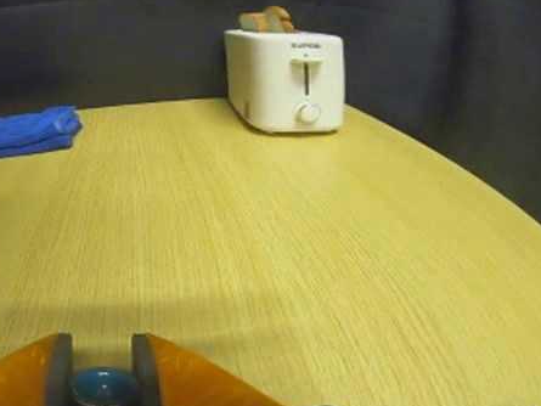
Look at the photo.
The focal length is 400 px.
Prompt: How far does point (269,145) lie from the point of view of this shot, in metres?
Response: approximately 0.487 m

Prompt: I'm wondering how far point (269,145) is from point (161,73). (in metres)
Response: approximately 0.270 m

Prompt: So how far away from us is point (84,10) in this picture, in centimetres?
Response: approximately 48.0 cm

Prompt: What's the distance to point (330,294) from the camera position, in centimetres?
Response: approximately 25.0 cm

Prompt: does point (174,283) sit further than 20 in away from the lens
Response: no

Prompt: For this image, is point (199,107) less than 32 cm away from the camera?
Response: no

